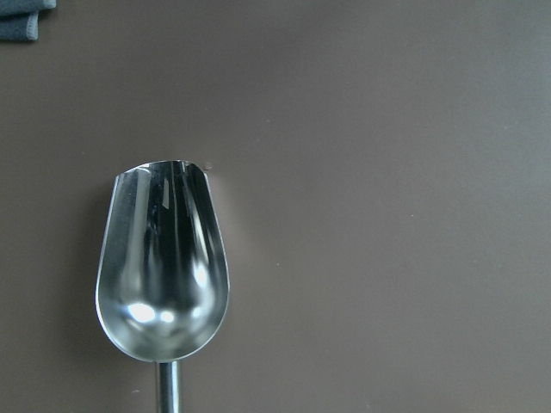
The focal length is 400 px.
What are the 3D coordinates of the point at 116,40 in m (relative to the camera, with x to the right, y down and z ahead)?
(-0.127, -0.131, 0.315)

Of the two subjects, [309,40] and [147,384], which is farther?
[147,384]

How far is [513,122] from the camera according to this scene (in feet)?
1.009

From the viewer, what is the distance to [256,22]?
12.24 inches

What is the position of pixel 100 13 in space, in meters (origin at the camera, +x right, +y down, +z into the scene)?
(-0.139, -0.152, 0.314)

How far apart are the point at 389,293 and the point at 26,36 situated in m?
0.354

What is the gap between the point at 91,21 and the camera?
0.315 m

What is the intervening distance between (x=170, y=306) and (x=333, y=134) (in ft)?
0.595

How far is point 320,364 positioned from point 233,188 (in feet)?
0.524

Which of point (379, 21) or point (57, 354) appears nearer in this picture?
point (379, 21)

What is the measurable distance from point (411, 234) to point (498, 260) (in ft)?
0.234

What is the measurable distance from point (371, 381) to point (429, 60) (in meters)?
0.259

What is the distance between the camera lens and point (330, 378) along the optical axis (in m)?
0.325

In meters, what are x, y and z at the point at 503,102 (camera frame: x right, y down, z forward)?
(0.175, -0.079, 0.307)

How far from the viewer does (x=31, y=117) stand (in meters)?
0.321

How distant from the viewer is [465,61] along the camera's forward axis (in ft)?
1.005

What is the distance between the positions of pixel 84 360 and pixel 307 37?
12.59 inches

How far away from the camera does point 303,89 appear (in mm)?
312

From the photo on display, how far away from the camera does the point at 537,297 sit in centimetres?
31.5

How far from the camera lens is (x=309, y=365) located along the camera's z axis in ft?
1.067
